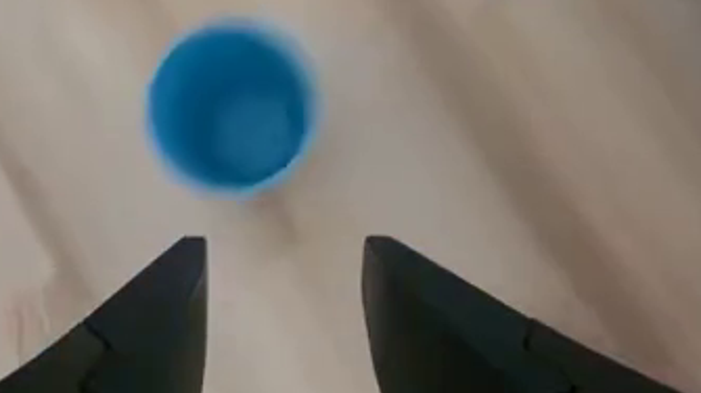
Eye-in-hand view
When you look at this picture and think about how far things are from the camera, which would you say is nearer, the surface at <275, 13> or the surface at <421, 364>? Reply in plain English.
In this photo, of the surface at <275, 13> and the surface at <421, 364>, the one closer to the camera is the surface at <421, 364>.

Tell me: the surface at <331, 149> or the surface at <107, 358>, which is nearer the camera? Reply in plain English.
Checking the surface at <331, 149> against the surface at <107, 358>, the one with less depth is the surface at <107, 358>.

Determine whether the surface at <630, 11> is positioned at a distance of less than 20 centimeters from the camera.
No.

